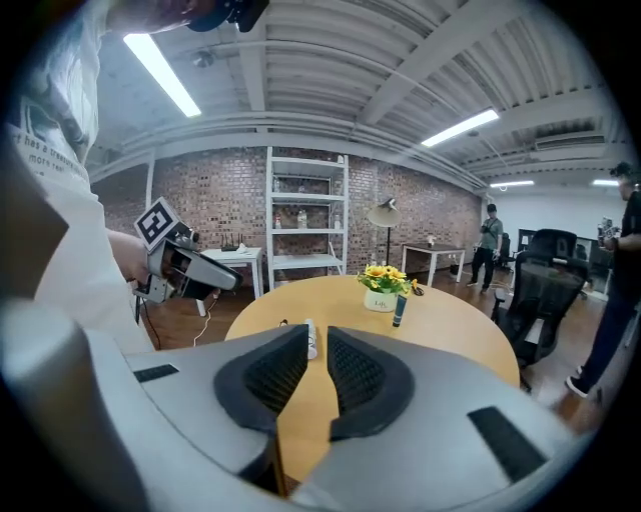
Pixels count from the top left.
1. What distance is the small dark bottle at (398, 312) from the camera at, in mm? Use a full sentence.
In this image, the depth of the small dark bottle at (398, 312) is roughly 446 mm.
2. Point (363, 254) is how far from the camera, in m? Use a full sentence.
Point (363, 254) appears at a camera distance of 2.763 m.
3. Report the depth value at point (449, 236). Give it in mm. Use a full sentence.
In camera coordinates, point (449, 236) has a depth of 3318 mm.
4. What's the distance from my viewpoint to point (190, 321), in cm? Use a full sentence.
From the viewpoint of this photo, point (190, 321) is 145.1 cm away.
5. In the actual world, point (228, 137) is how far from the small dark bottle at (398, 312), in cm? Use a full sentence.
The estimated distance from the small dark bottle at (398, 312) to point (228, 137) is 307.6 cm.
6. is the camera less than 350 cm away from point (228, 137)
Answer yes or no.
Yes.
